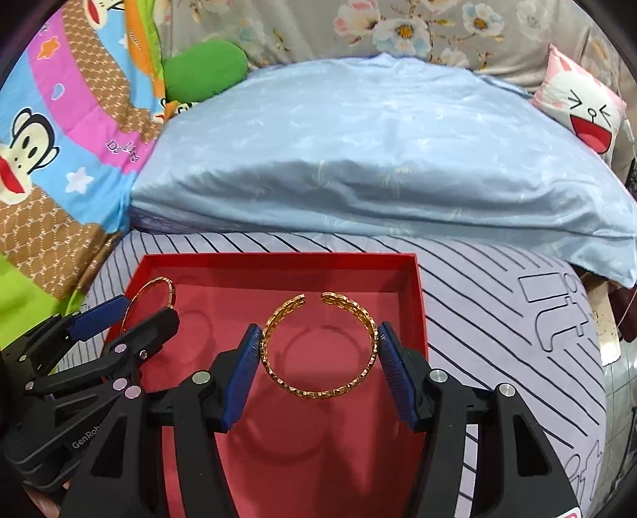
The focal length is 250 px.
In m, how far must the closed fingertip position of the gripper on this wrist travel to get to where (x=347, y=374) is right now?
0.052

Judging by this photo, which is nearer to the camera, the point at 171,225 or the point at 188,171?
the point at 188,171

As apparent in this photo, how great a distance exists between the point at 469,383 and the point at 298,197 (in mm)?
275

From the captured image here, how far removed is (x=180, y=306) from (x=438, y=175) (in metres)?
0.309

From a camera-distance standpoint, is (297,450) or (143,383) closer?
(297,450)

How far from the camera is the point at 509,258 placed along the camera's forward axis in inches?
7.66

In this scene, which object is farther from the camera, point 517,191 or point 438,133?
point 438,133

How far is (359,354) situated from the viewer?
6.59 inches

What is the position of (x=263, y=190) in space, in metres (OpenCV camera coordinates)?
(-0.073, -0.101, 0.305)

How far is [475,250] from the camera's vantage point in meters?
0.205

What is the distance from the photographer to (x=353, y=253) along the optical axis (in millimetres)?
163

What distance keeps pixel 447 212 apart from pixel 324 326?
0.699 ft

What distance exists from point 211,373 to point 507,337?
205mm

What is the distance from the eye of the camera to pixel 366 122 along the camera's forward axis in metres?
0.324

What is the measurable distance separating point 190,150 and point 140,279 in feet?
0.913

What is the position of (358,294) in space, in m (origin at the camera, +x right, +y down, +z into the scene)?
(0.030, 0.021, 0.194)

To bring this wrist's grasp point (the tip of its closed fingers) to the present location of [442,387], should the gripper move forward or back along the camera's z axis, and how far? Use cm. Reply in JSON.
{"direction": "back", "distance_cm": 6.5}

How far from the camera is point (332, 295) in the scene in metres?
0.134

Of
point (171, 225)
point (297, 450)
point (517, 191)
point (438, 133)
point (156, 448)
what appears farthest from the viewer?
point (171, 225)

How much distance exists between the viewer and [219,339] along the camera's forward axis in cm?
18.8

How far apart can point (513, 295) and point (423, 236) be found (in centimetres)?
15.2

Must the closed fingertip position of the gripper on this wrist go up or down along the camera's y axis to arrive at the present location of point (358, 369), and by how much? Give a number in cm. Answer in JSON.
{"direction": "down", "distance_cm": 3.5}

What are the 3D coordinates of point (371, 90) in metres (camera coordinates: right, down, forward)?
(0.115, -0.400, 0.441)

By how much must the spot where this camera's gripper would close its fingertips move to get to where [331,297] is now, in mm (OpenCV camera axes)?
(5, -21, 5)

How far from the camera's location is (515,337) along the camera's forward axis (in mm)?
149

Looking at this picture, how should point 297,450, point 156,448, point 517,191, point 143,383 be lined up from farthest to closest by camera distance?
point 517,191 → point 143,383 → point 297,450 → point 156,448

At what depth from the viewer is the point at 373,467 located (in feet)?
0.386
